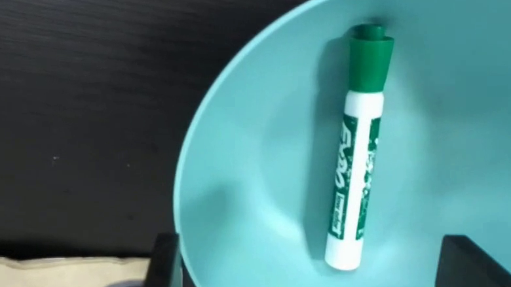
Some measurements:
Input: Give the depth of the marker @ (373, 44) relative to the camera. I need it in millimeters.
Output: 195 millimeters
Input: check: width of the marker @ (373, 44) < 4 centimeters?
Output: yes
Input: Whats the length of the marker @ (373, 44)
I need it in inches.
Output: 4.6 inches
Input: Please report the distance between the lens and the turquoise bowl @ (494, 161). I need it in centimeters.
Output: 23.3 centimeters
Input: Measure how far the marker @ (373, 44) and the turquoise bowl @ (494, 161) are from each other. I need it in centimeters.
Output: 9.3 centimeters
